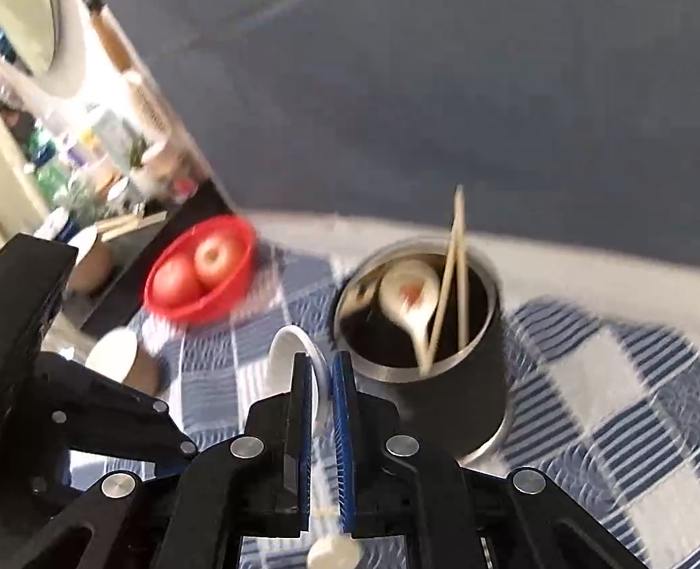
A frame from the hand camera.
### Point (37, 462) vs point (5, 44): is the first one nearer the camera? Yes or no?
Yes

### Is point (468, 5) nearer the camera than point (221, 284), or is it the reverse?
Point (468, 5)

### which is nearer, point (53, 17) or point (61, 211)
Point (53, 17)

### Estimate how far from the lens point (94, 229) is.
Approximately 57.6 cm

